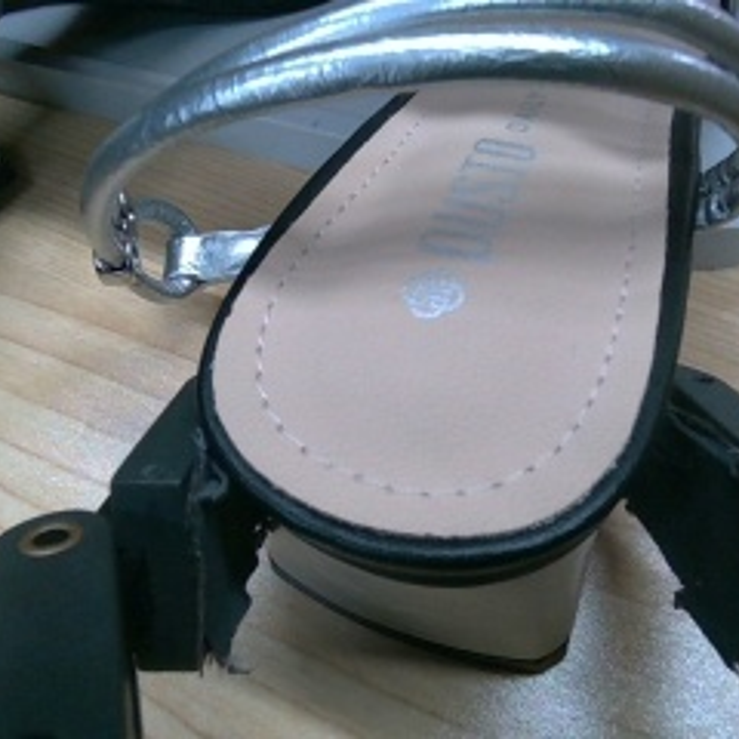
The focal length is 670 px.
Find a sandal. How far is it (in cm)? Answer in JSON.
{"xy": [438, 361], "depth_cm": 7.3}
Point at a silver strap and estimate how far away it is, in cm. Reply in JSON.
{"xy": [374, 44], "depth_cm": 6.6}
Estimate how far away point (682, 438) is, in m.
0.077
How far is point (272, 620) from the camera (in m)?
0.109
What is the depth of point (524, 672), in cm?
10.2
